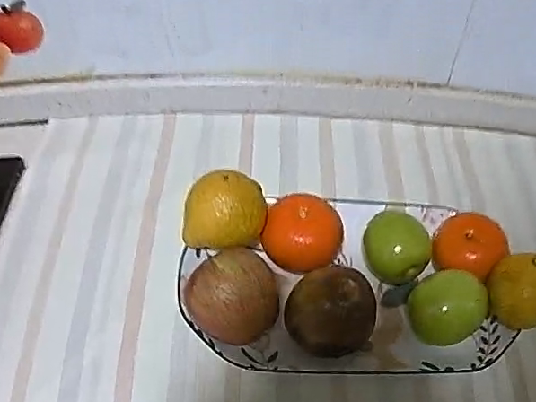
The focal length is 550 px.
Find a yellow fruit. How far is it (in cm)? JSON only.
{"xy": [224, 211], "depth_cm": 39.3}
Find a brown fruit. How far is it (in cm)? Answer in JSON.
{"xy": [230, 295], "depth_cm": 36.5}
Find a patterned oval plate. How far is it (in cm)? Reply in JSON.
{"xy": [394, 353], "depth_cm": 41.3}
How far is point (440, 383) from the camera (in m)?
0.41
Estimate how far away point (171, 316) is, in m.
0.43
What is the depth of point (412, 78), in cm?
54.2
